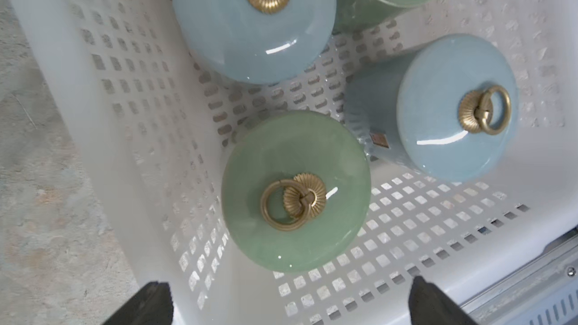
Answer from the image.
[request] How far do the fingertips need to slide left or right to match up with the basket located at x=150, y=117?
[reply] left by 74 mm
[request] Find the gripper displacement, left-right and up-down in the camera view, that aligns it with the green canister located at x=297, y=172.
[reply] right by 1 mm and up by 0 mm
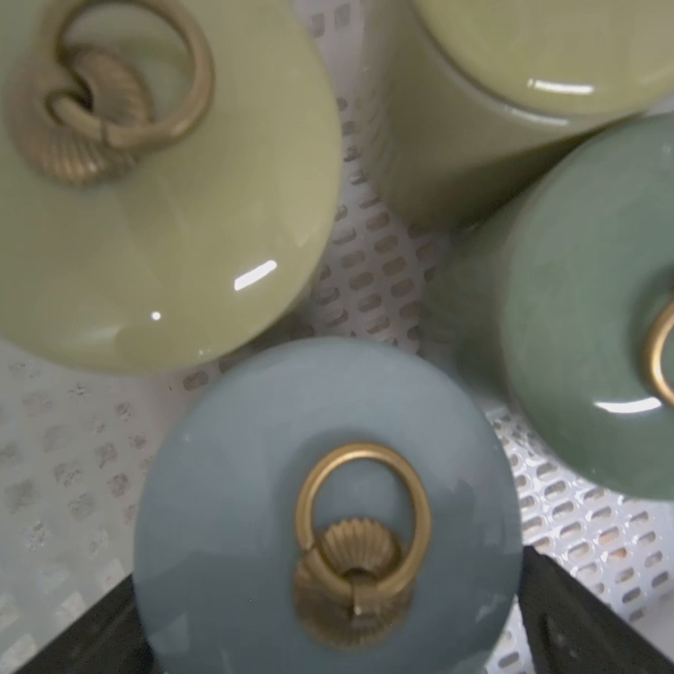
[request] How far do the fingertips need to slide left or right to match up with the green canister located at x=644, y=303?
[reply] right by 59 mm
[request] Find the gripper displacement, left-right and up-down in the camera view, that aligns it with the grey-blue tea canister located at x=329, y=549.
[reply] left by 4 mm and up by 28 mm
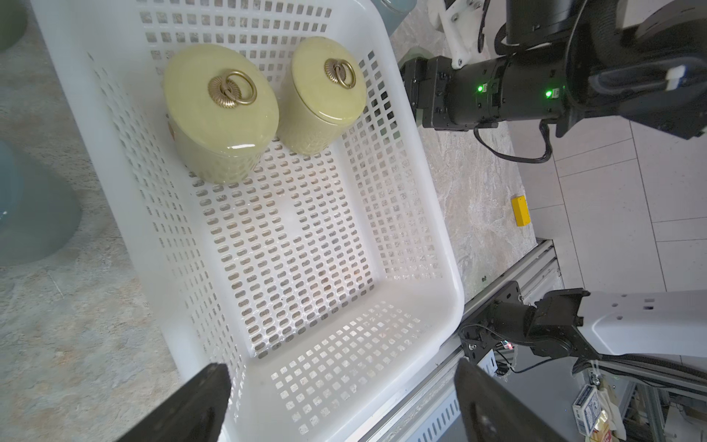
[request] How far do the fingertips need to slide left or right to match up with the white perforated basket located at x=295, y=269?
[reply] left by 59 mm
